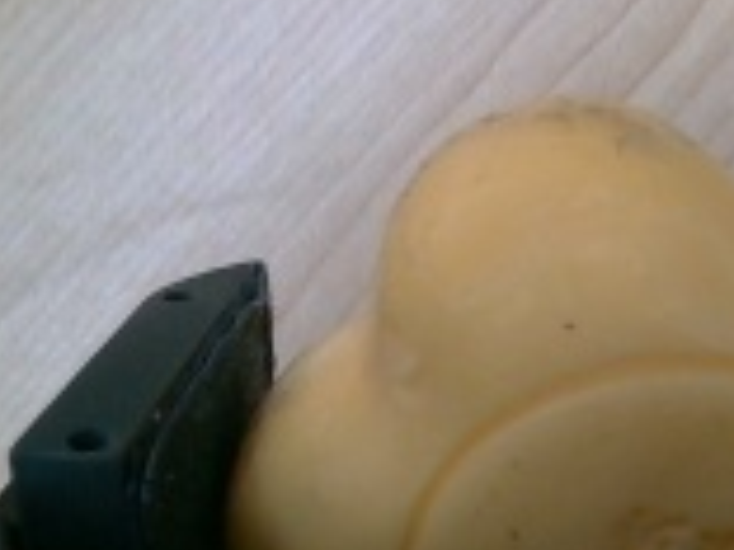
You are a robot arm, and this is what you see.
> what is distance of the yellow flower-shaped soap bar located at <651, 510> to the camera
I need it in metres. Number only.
0.059
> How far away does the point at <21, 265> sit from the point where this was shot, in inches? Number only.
6.8
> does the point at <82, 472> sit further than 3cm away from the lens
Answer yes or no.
Yes
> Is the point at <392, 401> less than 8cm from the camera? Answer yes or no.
Yes
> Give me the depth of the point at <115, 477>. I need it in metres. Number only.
0.066
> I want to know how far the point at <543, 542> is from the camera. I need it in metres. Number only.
0.060
